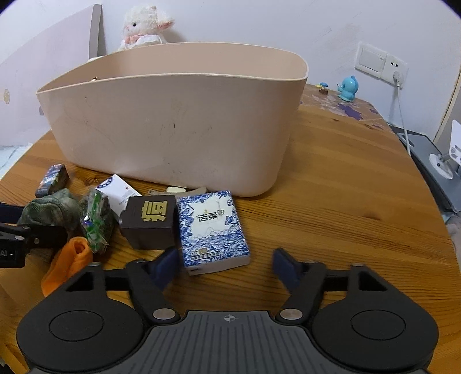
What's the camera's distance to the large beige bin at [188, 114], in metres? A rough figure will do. About 0.14 m
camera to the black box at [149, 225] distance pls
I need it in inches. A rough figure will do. About 6 in
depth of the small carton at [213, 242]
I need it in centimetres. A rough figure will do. About 15 cm
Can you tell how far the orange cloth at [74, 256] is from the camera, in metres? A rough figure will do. About 0.13 m
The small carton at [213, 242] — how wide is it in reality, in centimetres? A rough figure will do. About 5 cm
